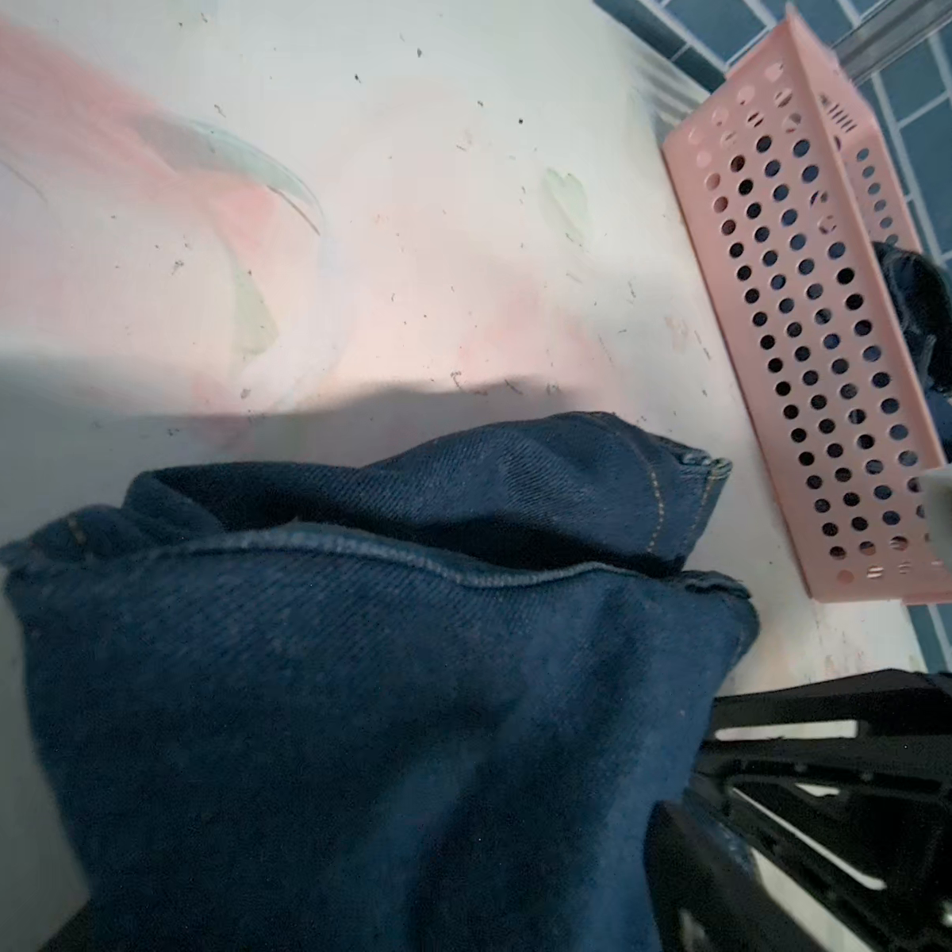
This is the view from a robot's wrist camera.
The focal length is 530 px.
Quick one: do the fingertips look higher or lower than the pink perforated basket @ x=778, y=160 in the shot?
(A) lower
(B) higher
(A)
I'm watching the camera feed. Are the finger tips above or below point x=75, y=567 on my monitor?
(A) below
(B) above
(A)
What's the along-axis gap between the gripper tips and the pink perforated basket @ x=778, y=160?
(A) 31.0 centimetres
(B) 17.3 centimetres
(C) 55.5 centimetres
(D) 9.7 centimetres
(A)
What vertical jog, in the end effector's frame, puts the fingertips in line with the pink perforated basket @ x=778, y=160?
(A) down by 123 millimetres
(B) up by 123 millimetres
(B)
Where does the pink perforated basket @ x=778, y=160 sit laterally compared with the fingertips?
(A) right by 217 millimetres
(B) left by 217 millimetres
(A)
